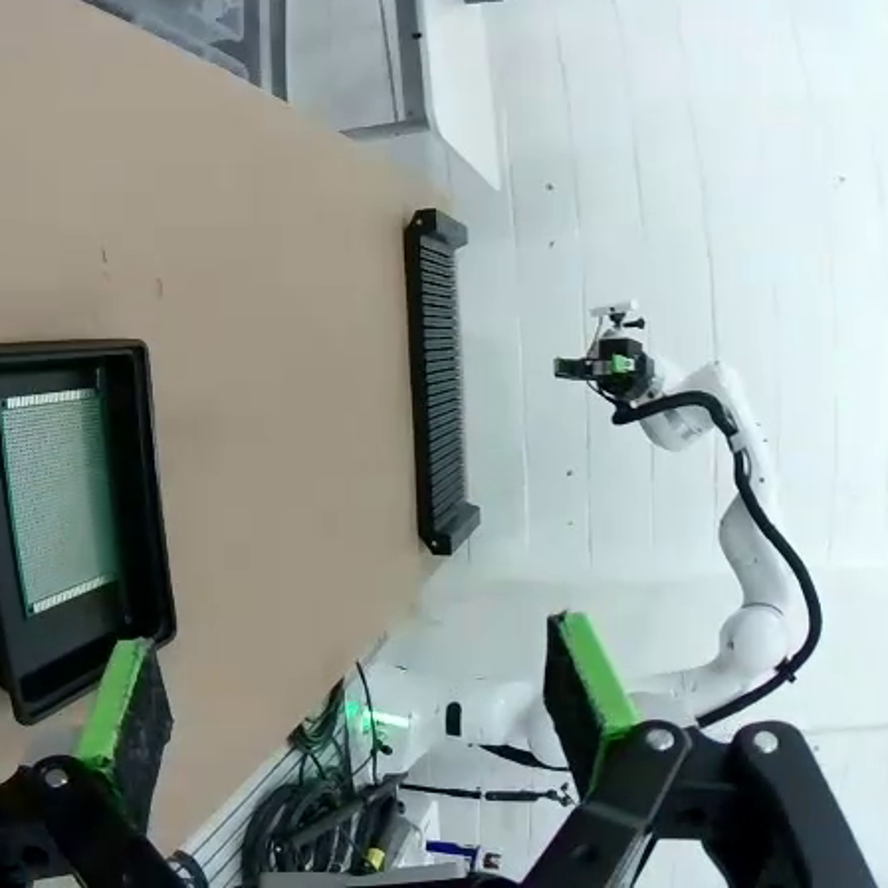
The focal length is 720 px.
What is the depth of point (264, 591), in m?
0.59
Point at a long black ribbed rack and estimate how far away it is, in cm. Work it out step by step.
Location: (448, 520)
Endpoints: (434, 210), (449, 553)
Size in the image = √((449 - 434)² + (553 - 210)²) = 343 px
Physical size ≈ 47.2 cm
Depth = focal length · physical size / size in the image = 720 · 47.2 / 343 = 99.1 cm
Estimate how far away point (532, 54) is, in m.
1.99
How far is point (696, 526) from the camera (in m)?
2.00
